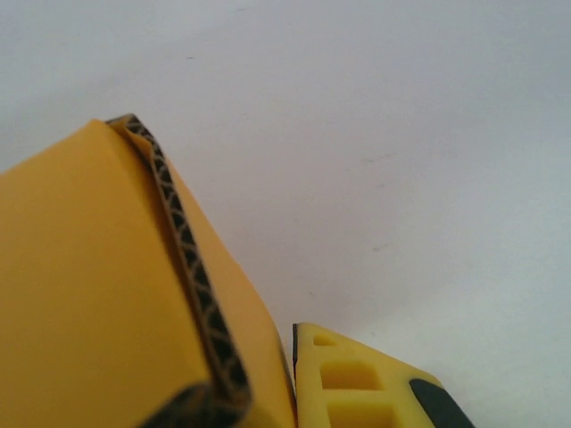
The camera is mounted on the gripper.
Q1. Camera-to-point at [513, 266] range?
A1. 129 mm.

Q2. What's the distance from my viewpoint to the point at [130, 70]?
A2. 130 mm.

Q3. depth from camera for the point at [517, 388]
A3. 125 mm.

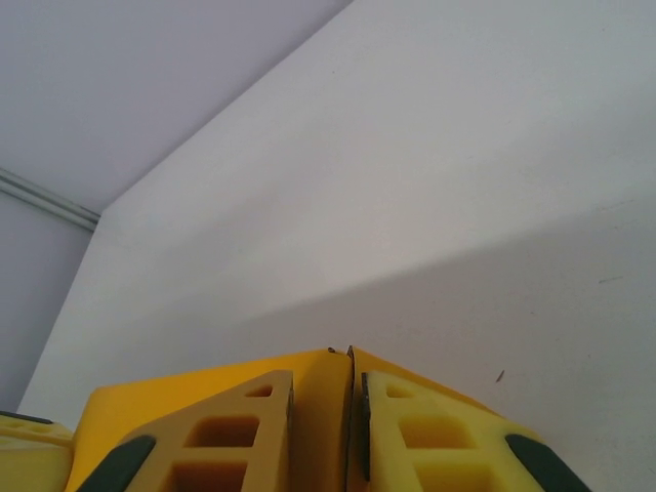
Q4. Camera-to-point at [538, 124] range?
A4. 205 mm.

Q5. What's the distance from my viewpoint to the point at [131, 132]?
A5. 613 mm.

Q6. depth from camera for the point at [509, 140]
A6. 212 mm.

